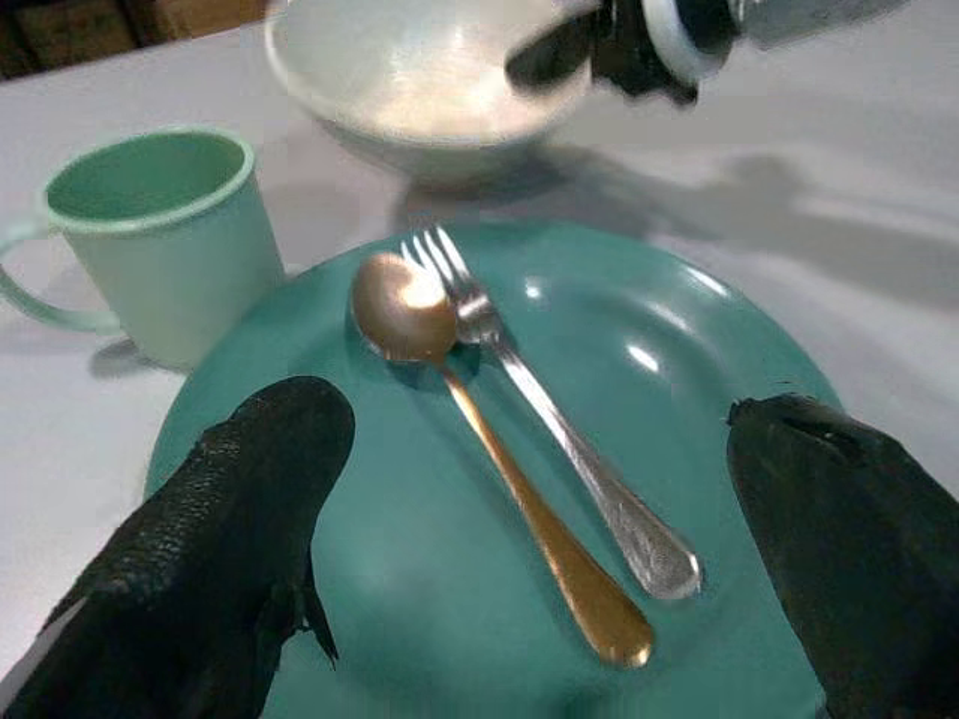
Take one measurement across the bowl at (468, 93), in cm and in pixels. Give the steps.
Physical span ~ 13.5 cm
Edge pixels: (289, 93), (585, 93)
Span in the image = 585 - 289 = 296 px
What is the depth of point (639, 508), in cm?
20.6
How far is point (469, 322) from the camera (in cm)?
26.1
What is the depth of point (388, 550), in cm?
20.9
